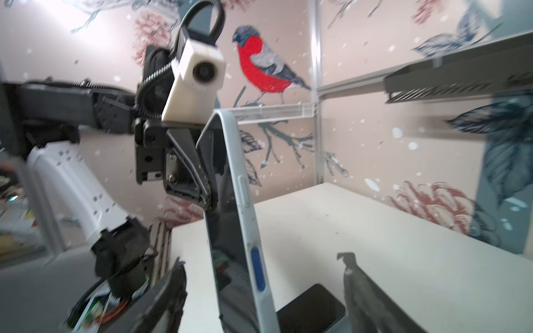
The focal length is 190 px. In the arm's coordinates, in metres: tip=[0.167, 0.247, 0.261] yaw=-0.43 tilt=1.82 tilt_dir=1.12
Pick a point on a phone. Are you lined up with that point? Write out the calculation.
Phone: at (247, 309)
Where the gripper would land if lowered vertically: (265, 298)
Error right in the picture ≈ -0.012 m
Error up in the picture ≈ 0.010 m, after correcting for the viewing angle (in raw pixels, the point is below the landing spot)
Picture right, in the arm's axes = (cos(yaw), sin(yaw)) = (cos(-0.43), sin(-0.43)) = (0.909, -0.417)
Picture up, in the arm's axes = (-sin(yaw), cos(yaw)) = (0.417, 0.909)
Move = error right × picture right + error up × picture up = -0.012 × (0.909, -0.417) + 0.010 × (0.417, 0.909) = (-0.007, 0.014) m
New position = tip + move = (0.167, 0.247) + (-0.007, 0.014) = (0.160, 0.261) m
Distance to move = √((-0.007)² + 0.014²) = 0.016 m
Lined up (within 0.02 m)? 0.016 < 0.02, so yes
